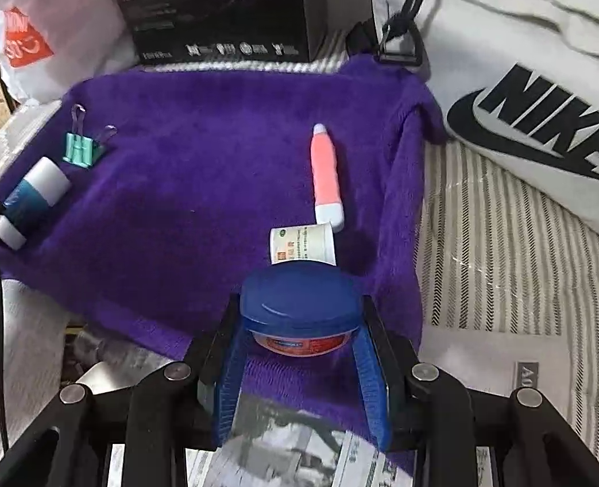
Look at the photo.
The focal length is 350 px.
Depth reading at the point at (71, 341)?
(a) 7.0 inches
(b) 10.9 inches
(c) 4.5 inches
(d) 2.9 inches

(a) 7.0 inches

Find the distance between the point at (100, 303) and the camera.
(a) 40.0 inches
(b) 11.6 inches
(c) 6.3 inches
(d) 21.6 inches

(c) 6.3 inches

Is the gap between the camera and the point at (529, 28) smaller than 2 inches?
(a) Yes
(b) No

(b) No

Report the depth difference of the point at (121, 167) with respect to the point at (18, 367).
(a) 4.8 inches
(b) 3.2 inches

(b) 3.2 inches

